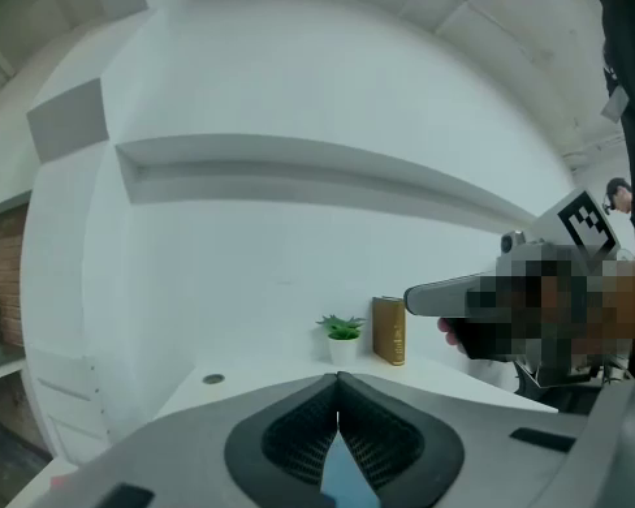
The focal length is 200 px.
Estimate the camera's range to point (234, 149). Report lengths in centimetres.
60.1

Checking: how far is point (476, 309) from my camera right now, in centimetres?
11.8

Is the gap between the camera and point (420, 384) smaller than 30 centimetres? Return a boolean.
false

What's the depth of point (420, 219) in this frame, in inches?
32.6

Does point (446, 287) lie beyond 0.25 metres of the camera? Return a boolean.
false

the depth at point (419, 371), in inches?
19.4

